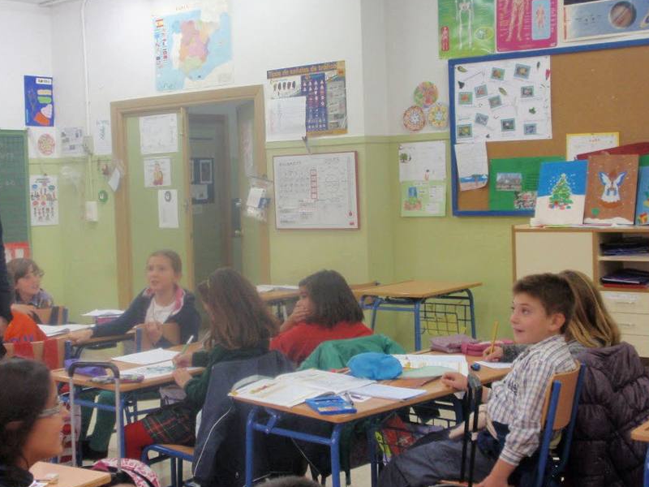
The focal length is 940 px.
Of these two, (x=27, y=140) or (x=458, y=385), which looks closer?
(x=458, y=385)

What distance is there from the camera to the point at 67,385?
169 inches

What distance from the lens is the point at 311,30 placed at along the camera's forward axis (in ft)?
21.6

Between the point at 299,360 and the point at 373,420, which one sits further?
the point at 299,360

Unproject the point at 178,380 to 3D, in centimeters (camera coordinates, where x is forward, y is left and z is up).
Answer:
(376, 59, -55)

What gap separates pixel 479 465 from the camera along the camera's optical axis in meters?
3.10

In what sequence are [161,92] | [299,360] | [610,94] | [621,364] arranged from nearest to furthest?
1. [621,364]
2. [299,360]
3. [610,94]
4. [161,92]

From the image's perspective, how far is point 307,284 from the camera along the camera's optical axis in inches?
157

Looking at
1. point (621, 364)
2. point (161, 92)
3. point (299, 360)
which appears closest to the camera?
point (621, 364)

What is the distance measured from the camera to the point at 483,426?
322cm

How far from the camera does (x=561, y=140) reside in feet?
19.3

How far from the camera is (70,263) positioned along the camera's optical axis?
8303 mm

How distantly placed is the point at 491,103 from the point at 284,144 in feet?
4.99

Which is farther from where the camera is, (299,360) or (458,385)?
(299,360)

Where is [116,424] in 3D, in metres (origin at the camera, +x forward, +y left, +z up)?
(4.08, 0.91, -0.79)

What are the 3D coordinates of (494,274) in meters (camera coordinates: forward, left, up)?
(6.22, -1.10, -0.20)

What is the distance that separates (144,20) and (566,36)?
11.3 feet

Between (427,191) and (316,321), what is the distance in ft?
8.64

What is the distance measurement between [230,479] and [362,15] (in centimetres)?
376

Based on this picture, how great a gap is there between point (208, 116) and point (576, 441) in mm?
5804

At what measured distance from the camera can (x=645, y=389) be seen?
3169 millimetres

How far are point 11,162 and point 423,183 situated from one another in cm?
363

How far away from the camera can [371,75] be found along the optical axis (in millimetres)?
6413
